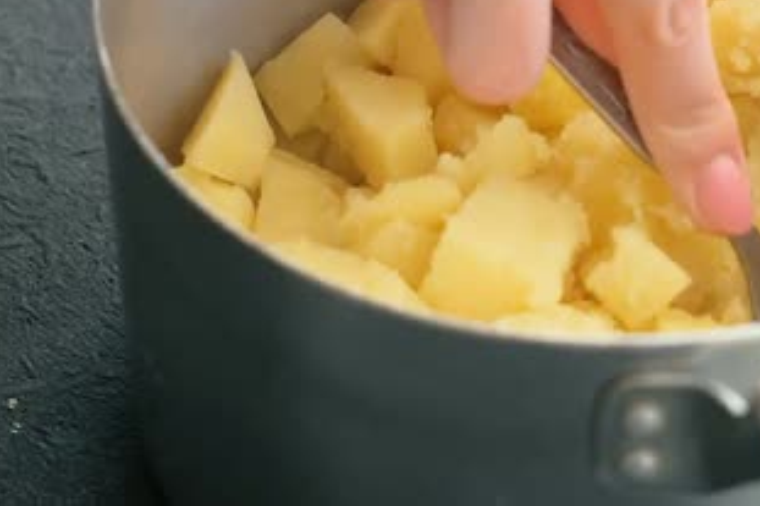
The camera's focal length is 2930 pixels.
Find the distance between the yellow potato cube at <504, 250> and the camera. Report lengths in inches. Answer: roughly 23.6 inches
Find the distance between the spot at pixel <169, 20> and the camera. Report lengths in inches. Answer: roughly 25.7 inches
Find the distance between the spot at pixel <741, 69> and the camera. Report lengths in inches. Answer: roughly 26.4 inches
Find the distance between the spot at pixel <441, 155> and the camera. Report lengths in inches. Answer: roughly 26.1 inches
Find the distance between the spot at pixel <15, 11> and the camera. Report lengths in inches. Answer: roughly 29.2 inches
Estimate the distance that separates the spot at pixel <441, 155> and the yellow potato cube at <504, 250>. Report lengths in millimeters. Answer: roughly 69 millimeters
